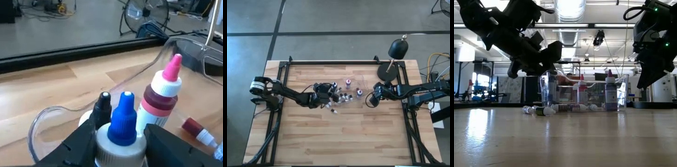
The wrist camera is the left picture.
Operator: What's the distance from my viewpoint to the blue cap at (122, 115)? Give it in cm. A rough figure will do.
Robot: Approximately 9 cm
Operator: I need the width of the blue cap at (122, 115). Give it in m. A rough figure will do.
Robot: Approximately 0.01 m
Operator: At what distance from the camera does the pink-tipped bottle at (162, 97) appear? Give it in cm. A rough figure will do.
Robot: Approximately 20 cm
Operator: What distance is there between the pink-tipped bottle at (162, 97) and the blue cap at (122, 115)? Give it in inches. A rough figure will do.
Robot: Approximately 5 in
